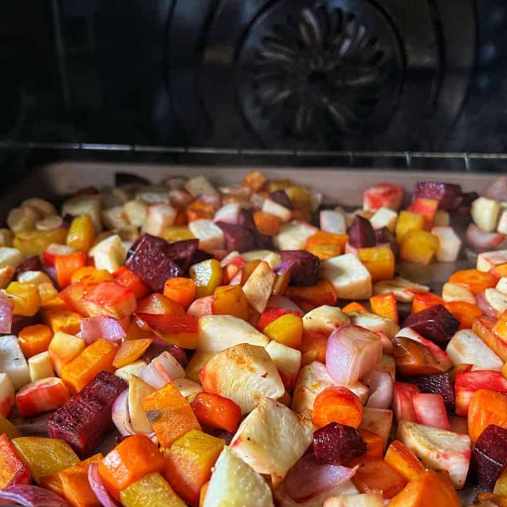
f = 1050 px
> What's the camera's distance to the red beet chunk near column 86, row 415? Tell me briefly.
Close to 338 millimetres.
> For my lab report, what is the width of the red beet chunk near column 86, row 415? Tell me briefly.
Around 17 millimetres across.
